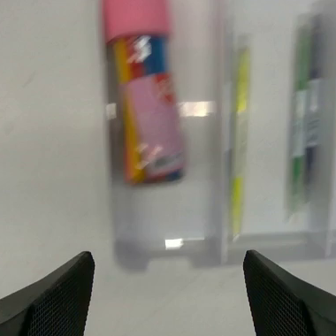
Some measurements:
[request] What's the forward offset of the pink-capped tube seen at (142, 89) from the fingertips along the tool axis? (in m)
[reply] Approximately 0.111 meters
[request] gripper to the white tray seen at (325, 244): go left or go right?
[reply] Right
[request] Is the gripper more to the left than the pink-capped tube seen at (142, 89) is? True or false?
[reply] False
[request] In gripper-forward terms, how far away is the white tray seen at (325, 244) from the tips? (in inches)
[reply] Approximately 3.2 inches
